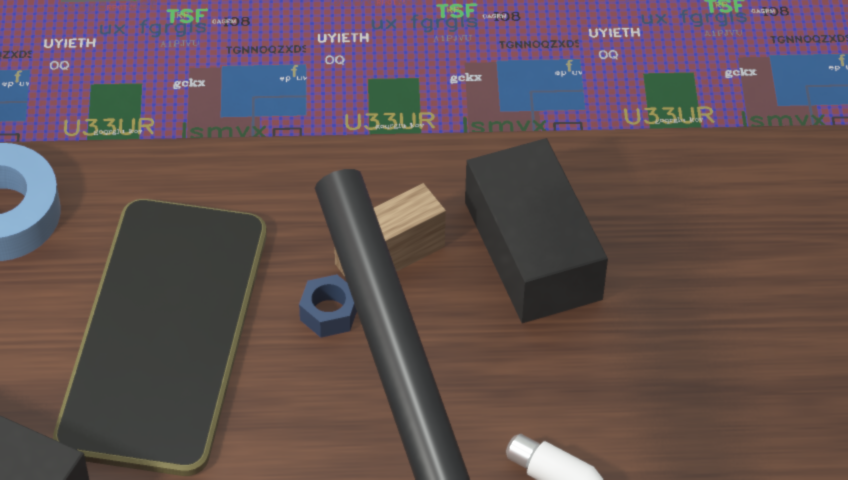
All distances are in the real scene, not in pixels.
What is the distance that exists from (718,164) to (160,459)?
1.090 feet

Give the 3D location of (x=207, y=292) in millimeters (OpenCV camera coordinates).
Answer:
(-106, 26, 1137)

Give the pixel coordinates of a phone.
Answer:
[162,337]

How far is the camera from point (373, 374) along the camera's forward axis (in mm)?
1119

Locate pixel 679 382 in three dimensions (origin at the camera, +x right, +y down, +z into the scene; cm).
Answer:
(12.3, 6.9, 111.8)

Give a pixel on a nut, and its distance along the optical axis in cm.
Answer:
(327, 319), 112.2 cm

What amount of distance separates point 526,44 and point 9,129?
0.534 meters

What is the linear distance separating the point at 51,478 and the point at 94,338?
11.1 cm

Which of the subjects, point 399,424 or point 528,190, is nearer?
point 399,424

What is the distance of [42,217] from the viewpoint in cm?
115.1

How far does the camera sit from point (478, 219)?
1.164 m

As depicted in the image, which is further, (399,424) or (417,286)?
(417,286)

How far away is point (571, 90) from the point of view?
7.733ft

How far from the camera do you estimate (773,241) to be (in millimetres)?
1170

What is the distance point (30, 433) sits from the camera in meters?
1.040

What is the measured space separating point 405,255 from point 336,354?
63 mm

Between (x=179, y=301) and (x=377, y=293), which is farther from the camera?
(x=179, y=301)

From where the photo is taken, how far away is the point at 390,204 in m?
1.144

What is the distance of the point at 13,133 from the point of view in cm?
231.6
